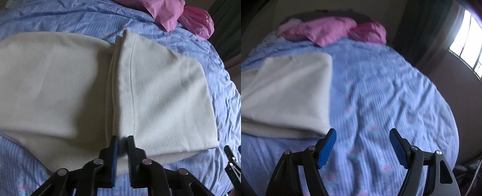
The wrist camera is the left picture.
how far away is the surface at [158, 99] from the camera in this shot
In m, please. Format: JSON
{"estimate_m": 0.184}
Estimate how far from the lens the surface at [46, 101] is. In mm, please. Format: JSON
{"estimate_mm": 150}
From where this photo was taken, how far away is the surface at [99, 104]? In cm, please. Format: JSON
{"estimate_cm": 17.6}
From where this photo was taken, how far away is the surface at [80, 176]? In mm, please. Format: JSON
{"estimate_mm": 57}
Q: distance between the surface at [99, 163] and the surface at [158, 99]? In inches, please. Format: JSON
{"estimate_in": 5.6}
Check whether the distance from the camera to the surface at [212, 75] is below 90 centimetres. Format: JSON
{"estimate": true}
